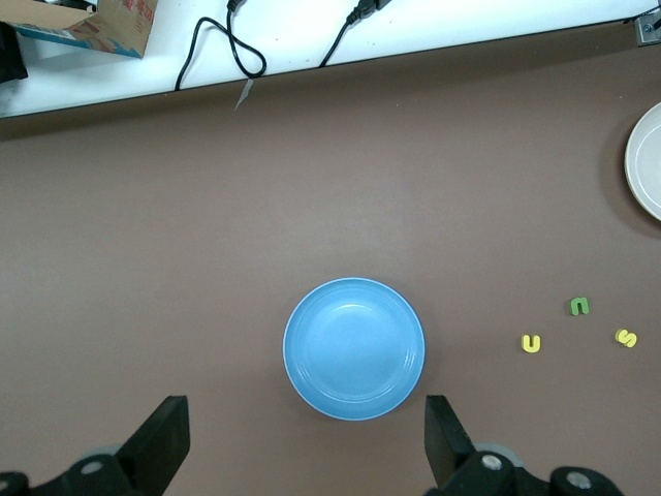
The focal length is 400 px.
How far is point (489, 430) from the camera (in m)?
0.56
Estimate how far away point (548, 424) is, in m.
0.56
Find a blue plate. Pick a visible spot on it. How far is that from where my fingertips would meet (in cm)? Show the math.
Where the fingertips would meet: at (308, 403), depth ≈ 16.4 cm
Blue plate: at (354, 340), depth ≈ 57.7 cm
Forward = object depth - fingertip depth = 57.7 - 16.4 = 41.3 cm
Right of the fingertips ≈ 4.1 cm
Down from the fingertips ≈ 6.4 cm
Distance = sqrt(forward^2 + right^2 + down^2) = sqrt(41.3^2 + 4.1^2 + 6.4^2) = 42.0 cm
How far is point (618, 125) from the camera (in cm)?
58.3
